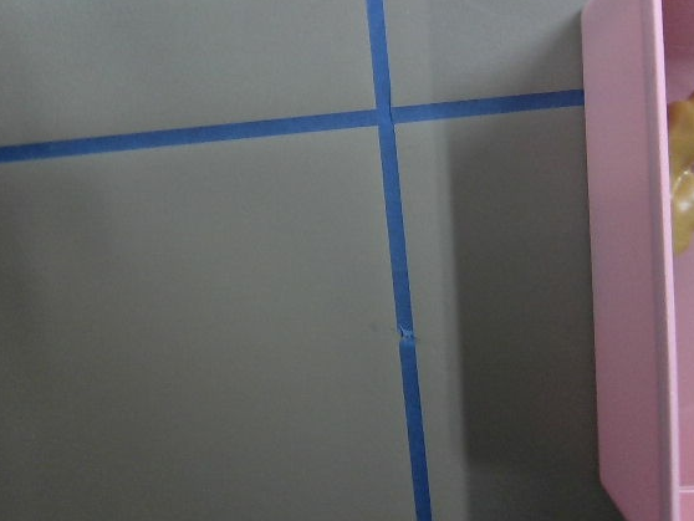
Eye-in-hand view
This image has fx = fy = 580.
Is point (x=464, y=108) less than 20 cm out from the lens? Write 1 for yes and 0 for no.
Answer:
0
Point (x=346, y=272) — depth? Use centimeters. Just the number.
Answer:
35.6
Checking: how far is point (x=565, y=402) from my camera right now? Use centimeters. Just the number.
Answer:
35.7
From where this photo was taken, how far away is point (x=131, y=163)? Use centimeters. Just the number.
Answer:
35.4
